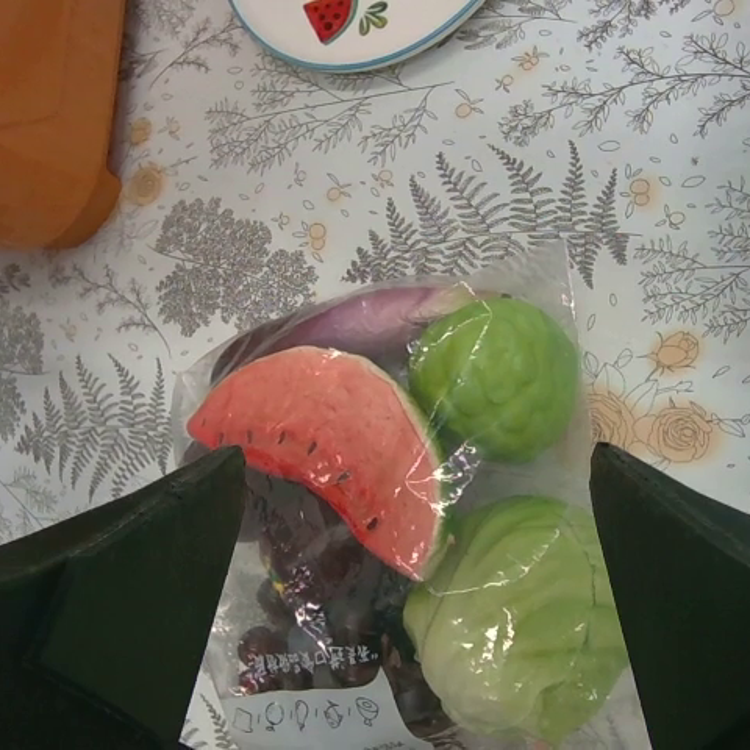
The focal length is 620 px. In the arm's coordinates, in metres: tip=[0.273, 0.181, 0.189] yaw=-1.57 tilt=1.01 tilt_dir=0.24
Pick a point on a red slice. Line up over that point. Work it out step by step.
Red slice: pixel (319, 417)
Spot straight below the gripper: (521, 453)
Error right in the image ~ -0.084 m
Error up in the image ~ 0.015 m
Image right, in the arm's axes = (cos(yaw), sin(yaw)) = (cos(-1.57), sin(-1.57)) = (0.001, -1.000)
Image up, in the arm's axes = (-sin(yaw), cos(yaw)) = (1.000, 0.001)
Move = error right * image right + error up * image up = -0.084 * (0.001, -1.000) + 0.015 * (1.000, 0.001) = (0.015, 0.084) m
New position = tip + move = (0.273, 0.181) + (0.015, 0.084) = (0.288, 0.265) m
Length of the move = sqrt(0.015**2 + 0.084**2) = 0.085 m
Lined up before the move (within 0.02 m)? 0.085 >= 0.02, so no
